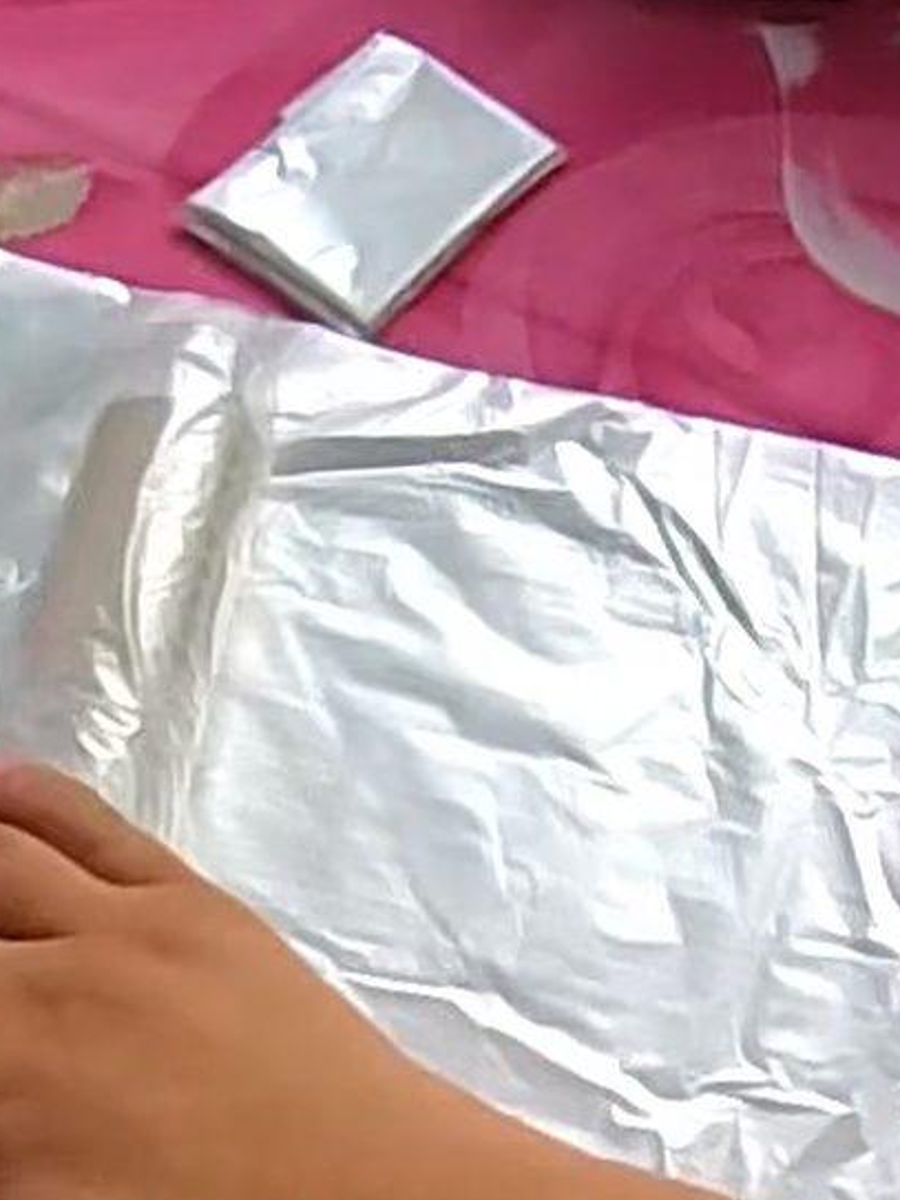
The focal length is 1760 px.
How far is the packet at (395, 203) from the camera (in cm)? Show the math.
Edges: (264, 285), (477, 86)
Physical size ~ 7.8 cm
Size in pixels = sqrt((477 - 264)**2 + (285 - 86)**2) = 291 px
Depth = focal length * physical size / size in pixels = 1760 * 7.8 / 291 = 47.2 cm
